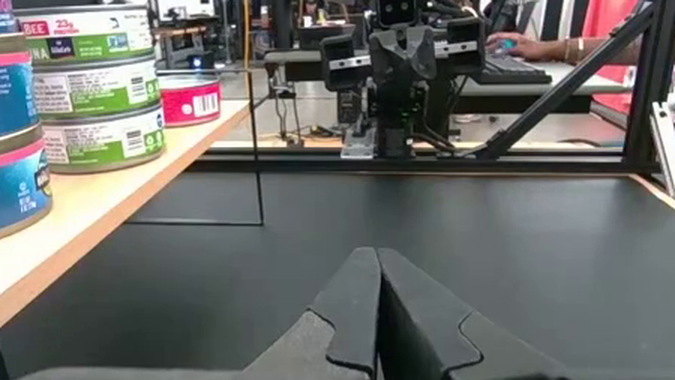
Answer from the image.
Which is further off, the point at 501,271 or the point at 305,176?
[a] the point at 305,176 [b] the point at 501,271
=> a
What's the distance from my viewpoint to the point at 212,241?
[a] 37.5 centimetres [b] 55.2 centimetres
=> b
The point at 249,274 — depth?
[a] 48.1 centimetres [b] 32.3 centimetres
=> a
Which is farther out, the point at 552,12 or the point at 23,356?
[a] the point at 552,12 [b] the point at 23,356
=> a
